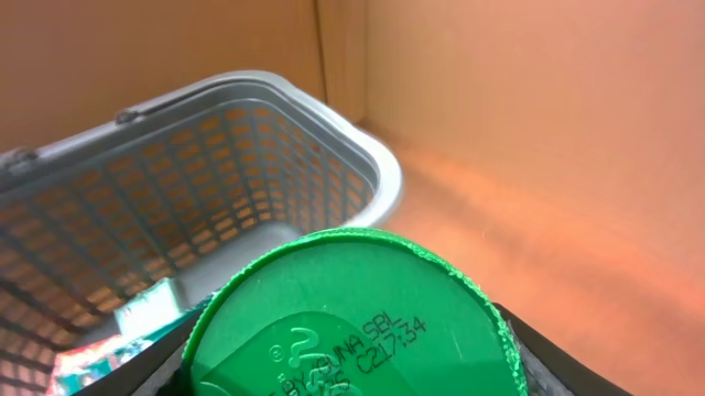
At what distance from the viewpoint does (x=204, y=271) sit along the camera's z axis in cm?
53.5

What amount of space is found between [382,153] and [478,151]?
373 mm

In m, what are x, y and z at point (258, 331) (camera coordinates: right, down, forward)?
(-0.019, 0.027, 0.072)

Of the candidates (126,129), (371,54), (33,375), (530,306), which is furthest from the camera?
(371,54)

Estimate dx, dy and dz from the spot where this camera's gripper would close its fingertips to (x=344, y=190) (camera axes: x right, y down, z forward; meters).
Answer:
(-0.009, -0.043, 0.302)

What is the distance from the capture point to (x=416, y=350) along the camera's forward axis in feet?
0.226

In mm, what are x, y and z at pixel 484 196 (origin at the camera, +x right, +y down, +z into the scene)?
(247, -5, 672)

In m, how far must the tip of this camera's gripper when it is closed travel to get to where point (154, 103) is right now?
0.388

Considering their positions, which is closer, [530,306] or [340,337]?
[340,337]

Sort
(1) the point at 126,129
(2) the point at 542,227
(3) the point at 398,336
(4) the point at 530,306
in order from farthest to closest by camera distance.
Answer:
(2) the point at 542,227, (4) the point at 530,306, (1) the point at 126,129, (3) the point at 398,336

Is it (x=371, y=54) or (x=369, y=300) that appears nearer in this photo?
(x=369, y=300)

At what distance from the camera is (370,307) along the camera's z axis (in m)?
0.071

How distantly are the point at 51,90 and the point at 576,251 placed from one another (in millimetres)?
755

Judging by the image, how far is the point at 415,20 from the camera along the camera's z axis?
1.923 ft

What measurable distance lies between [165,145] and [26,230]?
6.34 inches

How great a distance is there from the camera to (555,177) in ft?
1.866

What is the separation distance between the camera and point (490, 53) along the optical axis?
53.0 centimetres

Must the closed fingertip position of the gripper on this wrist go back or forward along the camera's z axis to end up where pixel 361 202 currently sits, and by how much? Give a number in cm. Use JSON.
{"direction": "forward", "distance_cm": 28.2}

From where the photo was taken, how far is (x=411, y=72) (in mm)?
654

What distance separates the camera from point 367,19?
0.654 meters

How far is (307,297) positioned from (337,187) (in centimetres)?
33.6

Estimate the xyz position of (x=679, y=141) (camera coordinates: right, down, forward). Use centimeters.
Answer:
(39.6, -7.0, 42.9)

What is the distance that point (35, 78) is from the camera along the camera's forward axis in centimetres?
38.5

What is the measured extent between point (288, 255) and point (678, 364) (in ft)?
1.979

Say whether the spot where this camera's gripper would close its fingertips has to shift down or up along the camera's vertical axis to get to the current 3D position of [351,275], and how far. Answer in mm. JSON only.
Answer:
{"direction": "up", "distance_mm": 18}

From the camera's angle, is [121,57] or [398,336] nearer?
[398,336]

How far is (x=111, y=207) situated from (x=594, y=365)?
628 mm
